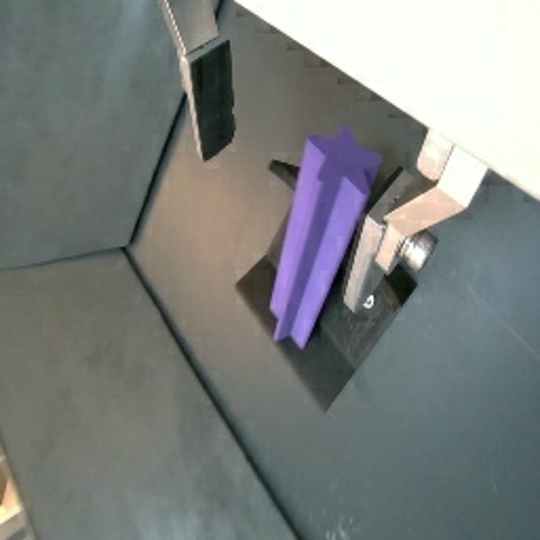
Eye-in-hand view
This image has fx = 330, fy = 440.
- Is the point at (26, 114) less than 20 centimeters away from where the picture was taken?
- Nope.
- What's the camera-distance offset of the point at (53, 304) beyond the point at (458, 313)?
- Approximately 17 centimeters.
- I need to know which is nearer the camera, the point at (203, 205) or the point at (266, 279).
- That would be the point at (266, 279).
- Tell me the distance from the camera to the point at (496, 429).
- Somewhere near 25 centimeters.
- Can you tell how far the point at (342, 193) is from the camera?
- It's 18 centimeters away.
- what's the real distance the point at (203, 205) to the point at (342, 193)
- Close to 23 centimeters.
